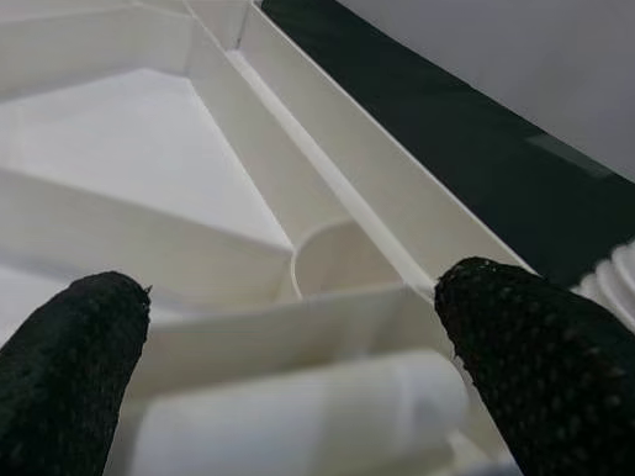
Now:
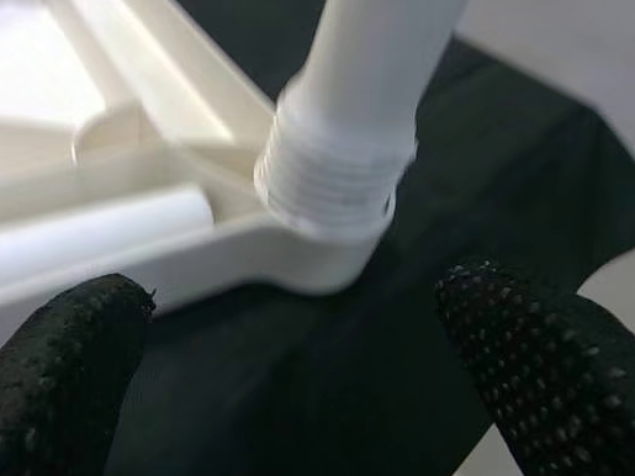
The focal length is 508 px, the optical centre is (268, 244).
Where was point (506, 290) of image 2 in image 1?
on the gripper
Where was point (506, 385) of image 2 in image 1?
on the gripper
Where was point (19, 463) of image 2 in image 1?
on the gripper
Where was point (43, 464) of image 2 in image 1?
on the gripper
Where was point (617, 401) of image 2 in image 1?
on the gripper
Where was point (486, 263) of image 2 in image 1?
on the gripper
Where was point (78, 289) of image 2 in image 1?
on the gripper
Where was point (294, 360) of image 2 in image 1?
out of view
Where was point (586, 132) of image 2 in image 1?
out of view
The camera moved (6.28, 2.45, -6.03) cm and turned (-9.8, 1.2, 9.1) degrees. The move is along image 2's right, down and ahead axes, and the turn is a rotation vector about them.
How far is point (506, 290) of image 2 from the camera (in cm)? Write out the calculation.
Same point in image 1: it moves with the camera, so can't triangulate
Estimated depth ≈ 8.3 cm
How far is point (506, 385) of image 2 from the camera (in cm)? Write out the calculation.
Same point in image 1: it moves with the camera, so can't triangulate
Estimated depth ≈ 8.0 cm
